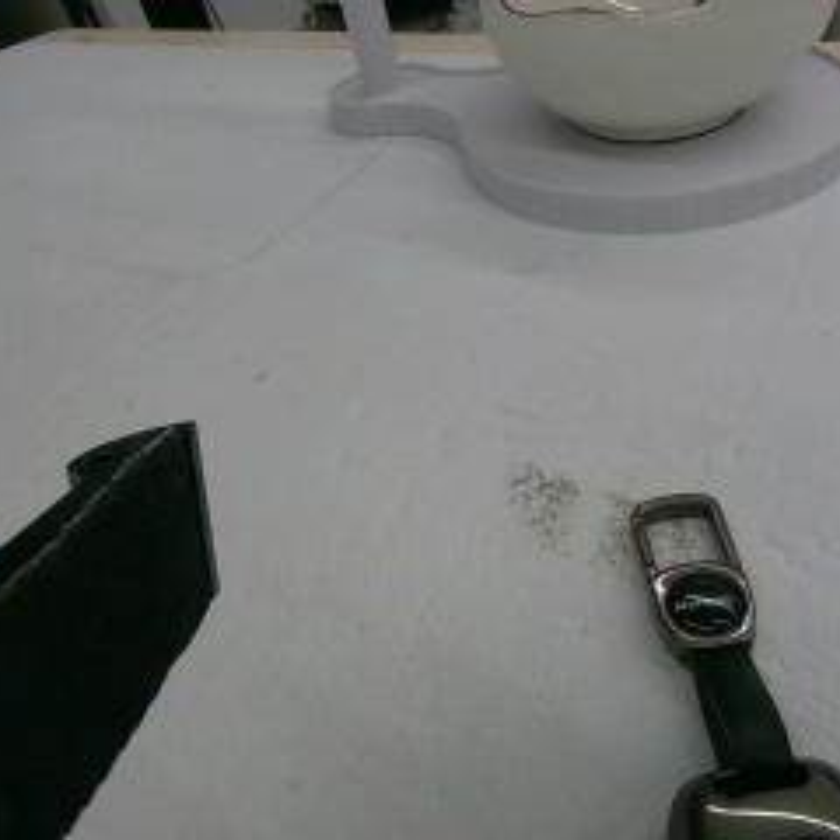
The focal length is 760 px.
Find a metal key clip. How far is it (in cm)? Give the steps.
Position in the image: (705, 593)
Opposite edges: (651, 585), (735, 561)
Size in the image = √((735 − 651)² + (585 − 561)²) = 87 px
Physical size ≈ 1.9 cm
Distance = focal length × physical size / size in the image = 760 × 1.9 / 87 = 16.6 cm
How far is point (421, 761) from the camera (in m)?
0.151
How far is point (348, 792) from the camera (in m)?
0.148
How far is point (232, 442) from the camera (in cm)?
22.8
